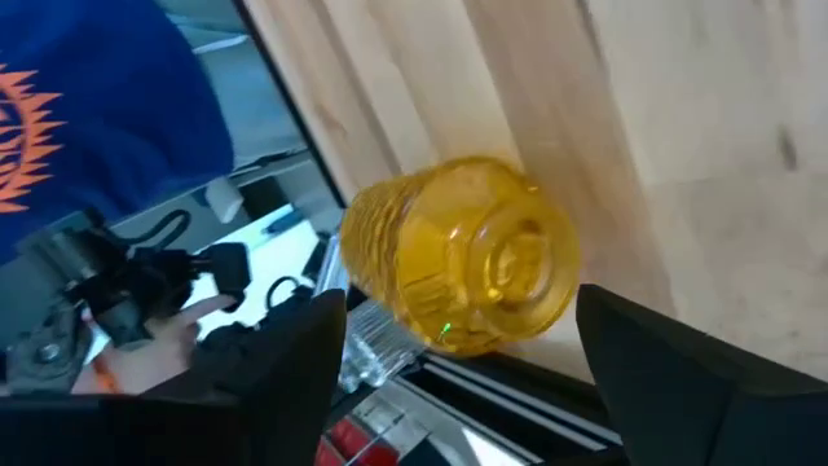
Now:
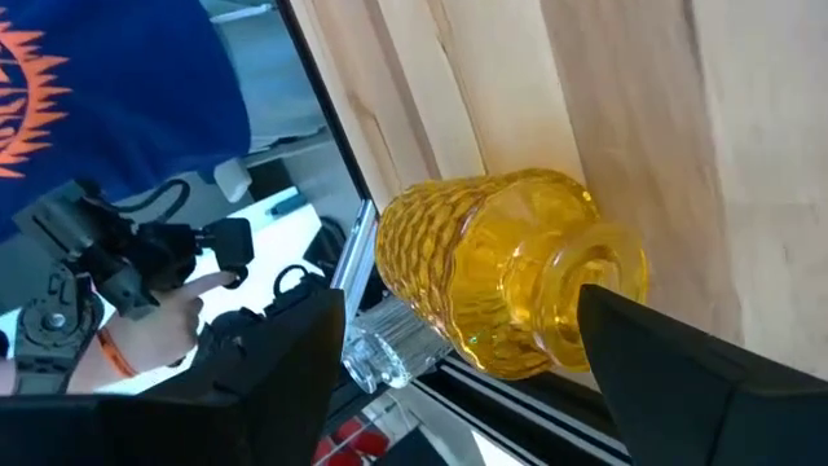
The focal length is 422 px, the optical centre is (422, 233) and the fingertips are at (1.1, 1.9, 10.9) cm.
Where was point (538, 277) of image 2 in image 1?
[469, 250]
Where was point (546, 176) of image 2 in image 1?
[480, 161]
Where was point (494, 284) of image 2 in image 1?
[439, 265]
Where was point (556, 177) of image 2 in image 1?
[490, 161]
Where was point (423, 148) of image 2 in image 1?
[387, 154]
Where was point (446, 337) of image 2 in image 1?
[403, 322]
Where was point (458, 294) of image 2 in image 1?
[407, 277]
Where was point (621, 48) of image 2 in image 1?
[539, 51]
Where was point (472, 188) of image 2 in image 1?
[420, 180]
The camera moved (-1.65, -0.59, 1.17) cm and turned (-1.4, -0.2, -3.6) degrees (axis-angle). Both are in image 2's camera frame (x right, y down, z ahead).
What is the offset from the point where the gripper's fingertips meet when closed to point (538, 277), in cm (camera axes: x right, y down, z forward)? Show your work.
Match in image 1: (469, 250)
Lens distortion: small
Without the rotation = (469, 250) rotated by (1.4, 0.2, 3.6) degrees = (470, 243)
Shift in x = 470 - 538 = -68 px
Pixels from centre = 470 - 422 = 48 px
Depth = (focal length * move right - pixels from centre * move ahead) / shift = (422 * (-1.65) - 48 * 1.17) / (-68) = (-696.3 - 56.16) / (-68) = -752.46 / (-68) = 11.1 cm
Right of the camera = (x - centre x) * depth / focal length = (538 - 422) * 11.1 / 422 = 3.1 cm
Down from the camera = (y - centre y) * depth / focal length = (277 - 233) * 11.1 / 422 = 1.2 cm
Offset = (right, down, depth) - fingertips = (3.1, 1.2, 11.1) - (1.1, 1.9, 10.9) = (2.0, -0.7, 0.2) cm
Would the fingertips close on that exact spot? maybe
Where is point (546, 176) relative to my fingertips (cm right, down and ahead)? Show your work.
Match in image 1: (480, 161)
Lens distortion: small
Without the rotation = (480, 161) rotated by (1.4, 0.2, 3.6) degrees = (487, 154)
Shift in x = 487 - 546 = -59 px
Pixels from centre = 487 - 422 = 65 px
Depth = (focal length * move right - pixels from centre * move ahead) / shift = (422 * (-1.65) - 65 * 1.17) / (-59) = (-696.3 - 76.05) / (-59) = -772.35 / (-59) = 13.1 cm
Right of the camera = (x - centre x) * depth / focal length = (546 - 422) * 13.1 / 422 = 3.8 cm
Down from the camera = (y - centre y) * depth / focal length = (176 - 233) * 13.1 / 422 = -1.8 cm
Offset = (right, down, depth) - fingertips = (3.8, -1.8, 13.1) - (1.1, 1.9, 10.9) = (2.7, -3.7, 2.2) cm
Would the fingertips close on that exact spot? no
